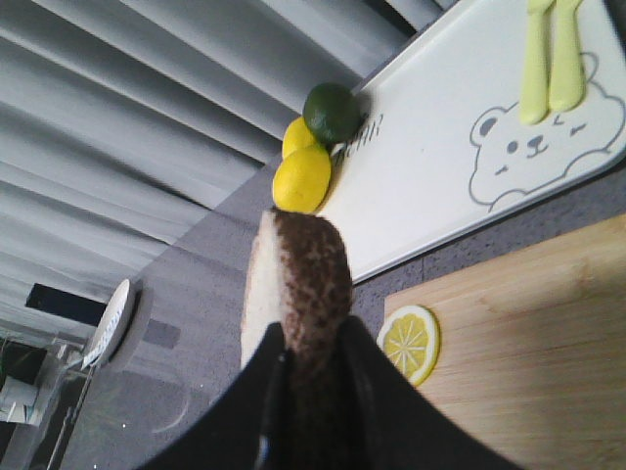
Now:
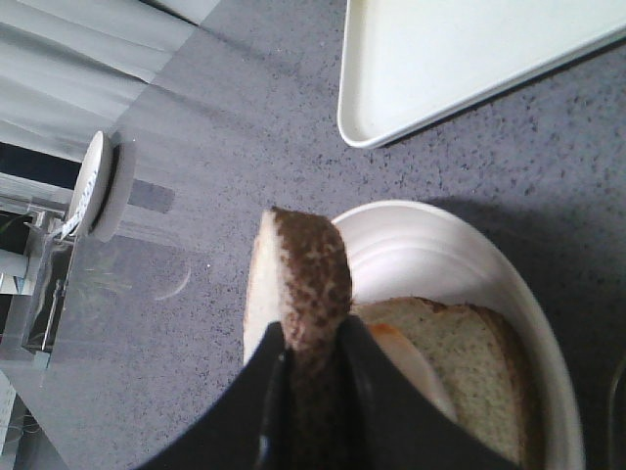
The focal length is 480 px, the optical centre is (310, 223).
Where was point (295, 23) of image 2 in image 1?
hidden
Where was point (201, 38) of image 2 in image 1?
[214, 218]
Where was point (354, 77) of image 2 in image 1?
hidden
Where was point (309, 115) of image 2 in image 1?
hidden
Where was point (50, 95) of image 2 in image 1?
[92, 251]
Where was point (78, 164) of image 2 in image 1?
[103, 305]
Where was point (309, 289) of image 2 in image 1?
moved
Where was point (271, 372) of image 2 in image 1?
on the gripper
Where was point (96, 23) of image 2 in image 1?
[138, 206]
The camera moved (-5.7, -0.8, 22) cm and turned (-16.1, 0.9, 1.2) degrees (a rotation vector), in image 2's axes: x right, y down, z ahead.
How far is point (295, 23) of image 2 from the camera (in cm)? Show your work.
In image 1: hidden, so can't triangulate
Estimated depth: about 41.5 cm
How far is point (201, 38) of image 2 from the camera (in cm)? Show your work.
In image 1: (214, 218)
Lens distortion: small
With the camera's turn undone = (214, 218) rotated by (16.1, -0.9, -1.2) degrees = (200, 81)
Shift in y = 81 - 38 = 43 px
Pixels from centre = 81 - 223 = -142 px
Depth = (focal length * move down - pixels from centre * move ahead) / shift = (480 * (-0.8) - (-142) * 22) / 43 = (-384 - (-3124)) / 43 = 2740 / 43 = 63.7 cm
